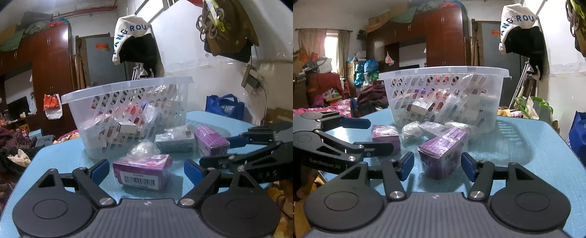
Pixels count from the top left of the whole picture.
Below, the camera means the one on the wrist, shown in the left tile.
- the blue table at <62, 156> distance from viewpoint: 27.2 centimeters
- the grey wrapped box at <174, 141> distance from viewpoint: 22.0 centimeters
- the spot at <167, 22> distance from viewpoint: 100.1 centimeters
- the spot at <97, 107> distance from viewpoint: 20.2 centimeters
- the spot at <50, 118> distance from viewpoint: 195.0 centimeters
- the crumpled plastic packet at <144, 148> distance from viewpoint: 20.4 centimeters
